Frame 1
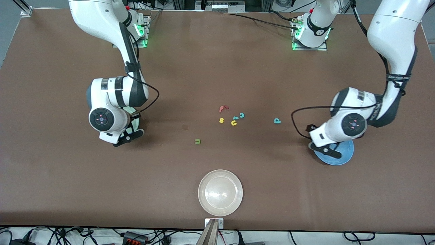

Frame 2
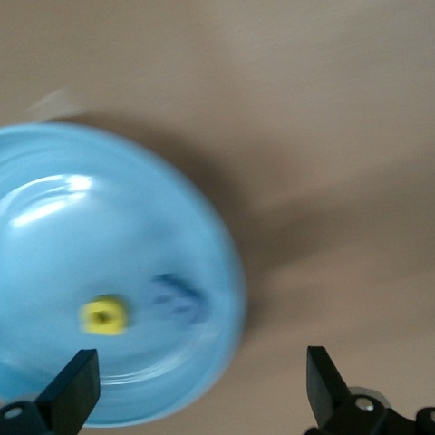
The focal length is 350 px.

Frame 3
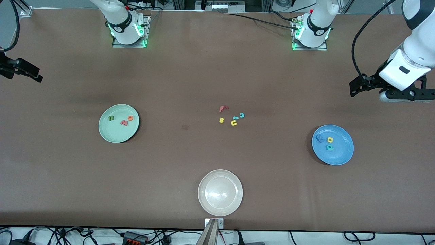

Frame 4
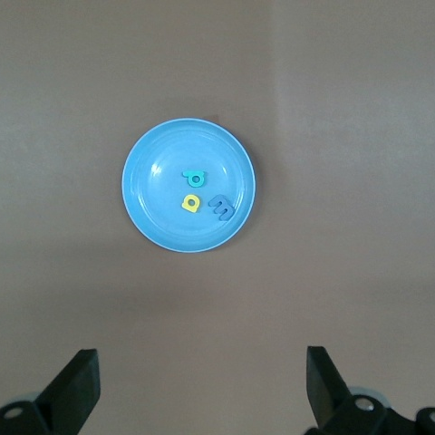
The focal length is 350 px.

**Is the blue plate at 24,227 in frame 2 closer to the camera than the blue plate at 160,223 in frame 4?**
yes

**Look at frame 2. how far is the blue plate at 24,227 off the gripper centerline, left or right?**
left 11.3 cm

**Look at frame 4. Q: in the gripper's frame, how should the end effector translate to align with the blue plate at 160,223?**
left 9.2 cm / up 2.6 cm

